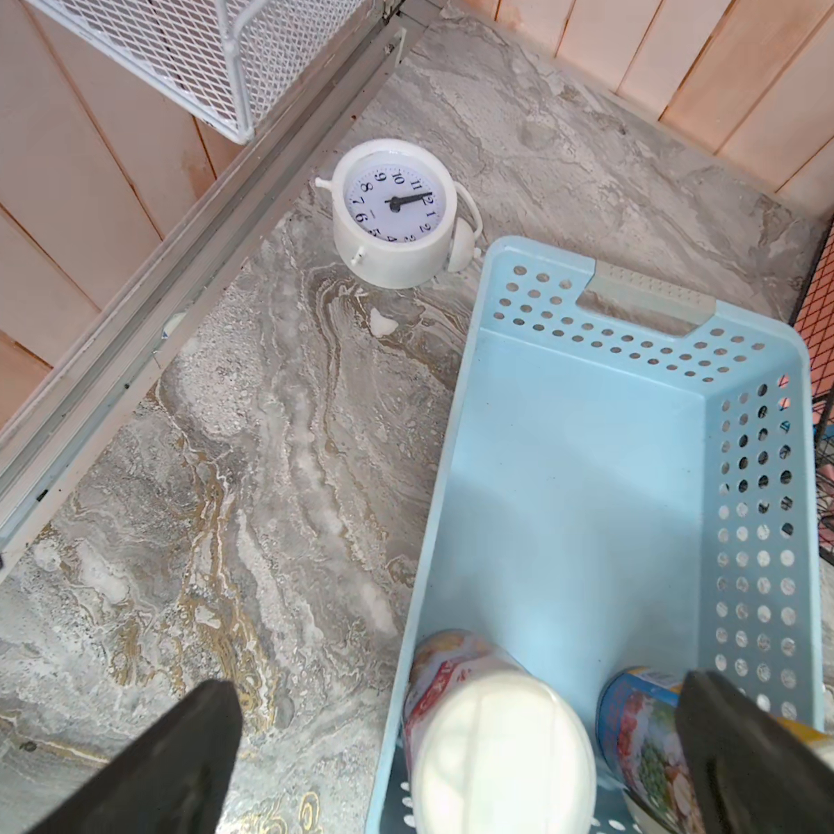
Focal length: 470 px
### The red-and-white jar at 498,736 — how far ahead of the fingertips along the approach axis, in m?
~0.037m

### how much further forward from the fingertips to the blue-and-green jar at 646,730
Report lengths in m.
~0.086m

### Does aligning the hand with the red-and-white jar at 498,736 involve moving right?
yes

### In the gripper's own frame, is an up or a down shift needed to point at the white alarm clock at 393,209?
up

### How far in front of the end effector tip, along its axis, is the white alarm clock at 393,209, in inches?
~11.5in

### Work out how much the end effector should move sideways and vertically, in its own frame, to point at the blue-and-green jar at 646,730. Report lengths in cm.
right by 9.6cm, down by 15.0cm

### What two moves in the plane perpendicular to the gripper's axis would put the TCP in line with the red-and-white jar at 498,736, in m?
right by 0.014m, down by 0.075m

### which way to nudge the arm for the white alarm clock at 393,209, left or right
left

